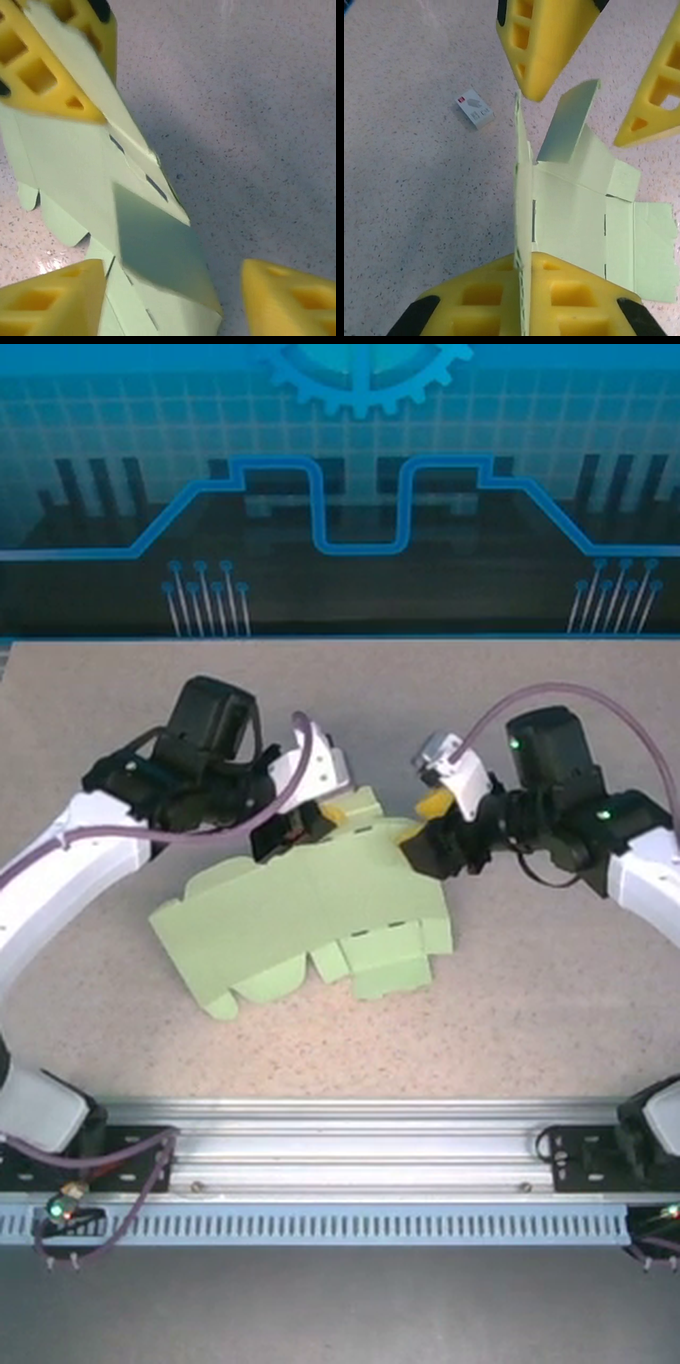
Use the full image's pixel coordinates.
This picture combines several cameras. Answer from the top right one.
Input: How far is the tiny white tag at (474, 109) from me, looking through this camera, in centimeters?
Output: approximately 37.0 cm
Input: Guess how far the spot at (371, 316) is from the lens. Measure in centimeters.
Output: approximately 29.4 cm
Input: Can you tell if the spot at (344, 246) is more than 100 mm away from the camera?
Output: yes
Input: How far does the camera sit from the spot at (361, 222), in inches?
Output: approximately 13.5 in
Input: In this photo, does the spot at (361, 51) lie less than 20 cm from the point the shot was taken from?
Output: no
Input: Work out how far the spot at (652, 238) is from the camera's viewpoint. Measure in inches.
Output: approximately 10.9 in
